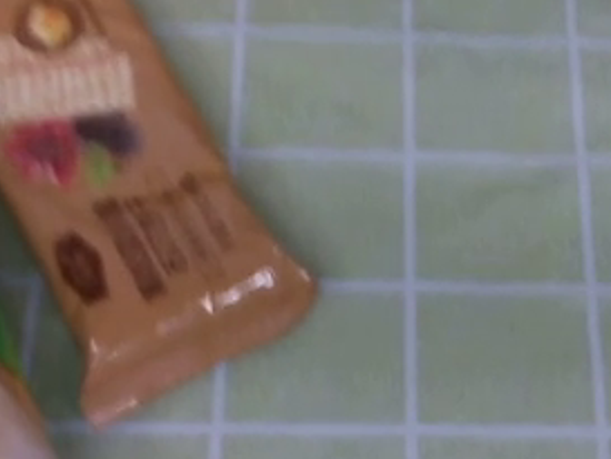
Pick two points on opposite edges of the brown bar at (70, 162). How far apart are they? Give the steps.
Real size ≈ 5.3 cm
Opposite edges: (3, 194), (194, 105)
Apparent size = √((194 - 3)² + (194 - 105)²) = 211 px
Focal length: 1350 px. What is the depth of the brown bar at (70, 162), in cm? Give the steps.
Depth = focal length · real size / apparent size = 1350 · 5.3 / 211 = 33.9 cm
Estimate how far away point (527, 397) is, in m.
0.342
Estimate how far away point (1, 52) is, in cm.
35.6
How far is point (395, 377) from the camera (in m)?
0.341
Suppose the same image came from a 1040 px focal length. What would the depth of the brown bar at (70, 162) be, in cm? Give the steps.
Depth = focal length · real size / apparent size = 1040 · 5.3 / 211 = 26.1 cm
